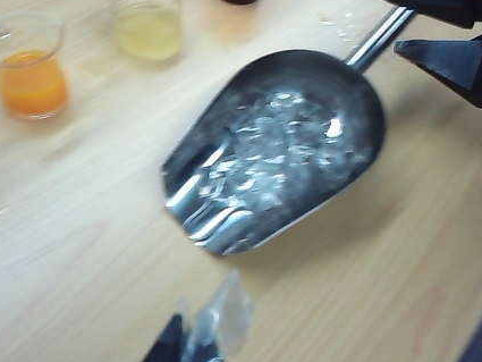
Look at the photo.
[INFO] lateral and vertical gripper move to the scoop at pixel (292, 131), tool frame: Right: 2 inches / down: 4 inches.
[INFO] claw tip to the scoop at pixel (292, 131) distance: 10 inches.
